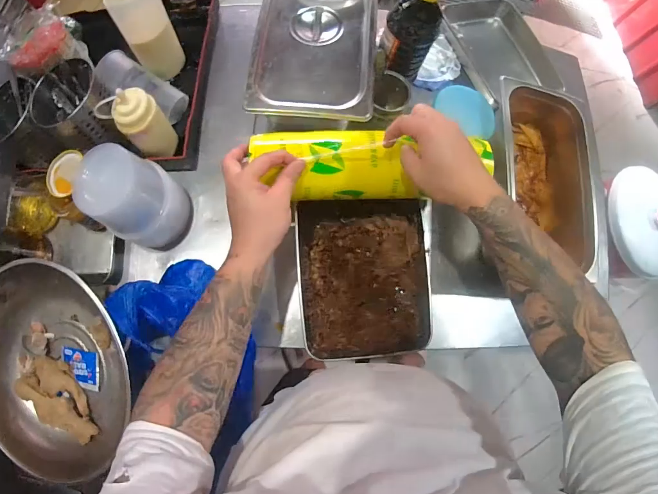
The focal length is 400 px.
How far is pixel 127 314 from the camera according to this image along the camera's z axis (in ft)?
1.459

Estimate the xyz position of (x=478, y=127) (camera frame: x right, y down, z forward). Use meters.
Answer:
(0.229, -0.188, 0.562)

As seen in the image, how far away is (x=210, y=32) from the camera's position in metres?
0.614

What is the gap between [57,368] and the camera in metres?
0.501

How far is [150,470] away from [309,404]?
0.585 feet

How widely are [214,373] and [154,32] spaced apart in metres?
0.505

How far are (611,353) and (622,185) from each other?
25.62 inches

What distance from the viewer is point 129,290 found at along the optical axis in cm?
44.7

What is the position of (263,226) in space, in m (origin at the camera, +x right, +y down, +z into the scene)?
(-0.070, -0.023, 0.423)

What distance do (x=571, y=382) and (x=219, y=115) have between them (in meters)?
0.664

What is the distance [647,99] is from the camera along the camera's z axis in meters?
1.580

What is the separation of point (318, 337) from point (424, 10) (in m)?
0.490

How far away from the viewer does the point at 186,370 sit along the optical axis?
1.175 ft

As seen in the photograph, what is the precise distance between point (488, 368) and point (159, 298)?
4.229 feet

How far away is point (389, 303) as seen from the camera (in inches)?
23.46

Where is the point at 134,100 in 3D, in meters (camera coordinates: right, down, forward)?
(-0.262, -0.198, 0.456)

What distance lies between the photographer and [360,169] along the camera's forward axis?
0.477 meters

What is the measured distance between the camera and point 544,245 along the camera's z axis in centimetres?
34.4
